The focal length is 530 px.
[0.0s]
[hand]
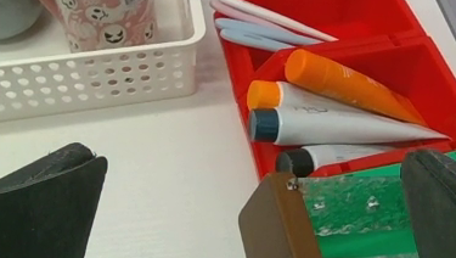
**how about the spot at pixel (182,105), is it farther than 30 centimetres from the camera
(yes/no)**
Yes

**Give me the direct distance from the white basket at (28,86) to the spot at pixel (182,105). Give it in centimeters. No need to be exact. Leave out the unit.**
14

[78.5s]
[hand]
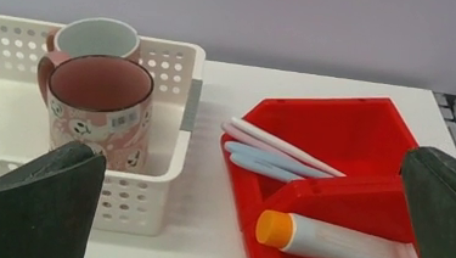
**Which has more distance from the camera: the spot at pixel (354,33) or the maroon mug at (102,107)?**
spot at pixel (354,33)

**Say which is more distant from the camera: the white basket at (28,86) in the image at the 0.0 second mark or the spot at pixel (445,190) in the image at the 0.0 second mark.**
white basket at (28,86) in the image at the 0.0 second mark

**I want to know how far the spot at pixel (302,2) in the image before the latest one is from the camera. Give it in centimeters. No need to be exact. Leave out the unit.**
55

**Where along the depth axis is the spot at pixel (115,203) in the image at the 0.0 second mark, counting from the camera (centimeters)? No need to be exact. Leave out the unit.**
45

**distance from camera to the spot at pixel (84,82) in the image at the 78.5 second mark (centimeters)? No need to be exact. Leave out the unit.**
44

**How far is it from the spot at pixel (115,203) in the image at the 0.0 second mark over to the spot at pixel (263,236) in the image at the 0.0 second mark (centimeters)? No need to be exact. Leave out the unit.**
17

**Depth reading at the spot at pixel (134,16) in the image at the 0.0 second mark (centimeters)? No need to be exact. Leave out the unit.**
46

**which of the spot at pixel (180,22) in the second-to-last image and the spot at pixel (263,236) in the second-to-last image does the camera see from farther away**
spot at pixel (180,22) in the second-to-last image

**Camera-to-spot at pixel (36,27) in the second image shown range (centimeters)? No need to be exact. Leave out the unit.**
58

